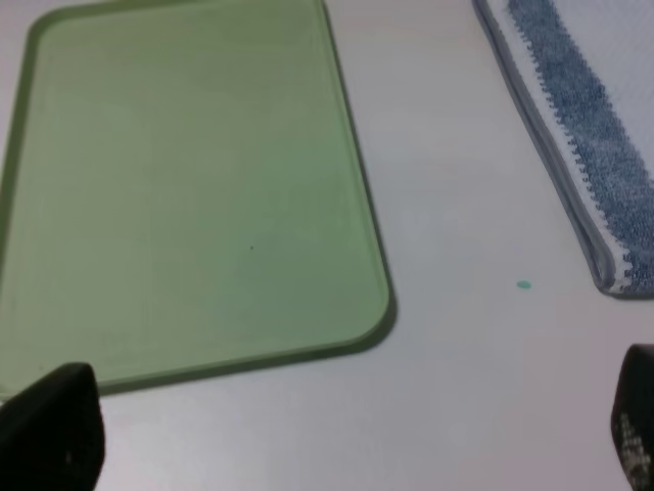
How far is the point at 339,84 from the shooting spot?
20.38 inches

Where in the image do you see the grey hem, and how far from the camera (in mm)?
(553,163), 455 mm

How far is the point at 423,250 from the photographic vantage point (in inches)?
16.80

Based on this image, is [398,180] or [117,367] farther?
[398,180]

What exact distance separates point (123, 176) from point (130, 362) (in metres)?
0.159

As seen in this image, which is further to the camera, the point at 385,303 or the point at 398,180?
the point at 398,180

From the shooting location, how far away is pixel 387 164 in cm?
47.3

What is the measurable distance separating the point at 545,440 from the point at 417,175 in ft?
0.671

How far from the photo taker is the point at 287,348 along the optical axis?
1.275 ft

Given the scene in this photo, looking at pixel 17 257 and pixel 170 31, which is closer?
pixel 17 257

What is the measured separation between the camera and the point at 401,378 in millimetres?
375

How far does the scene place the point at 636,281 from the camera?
1.270 ft

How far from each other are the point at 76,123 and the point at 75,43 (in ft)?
0.355

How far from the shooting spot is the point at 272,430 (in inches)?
14.29

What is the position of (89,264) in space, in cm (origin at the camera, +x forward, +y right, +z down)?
(43.7, -16.5, 1.5)

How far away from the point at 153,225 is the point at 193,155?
0.070m

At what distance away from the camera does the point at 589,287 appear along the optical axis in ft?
1.319

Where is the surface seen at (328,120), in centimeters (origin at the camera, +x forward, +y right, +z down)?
(50.0, 0.2, -9.9)
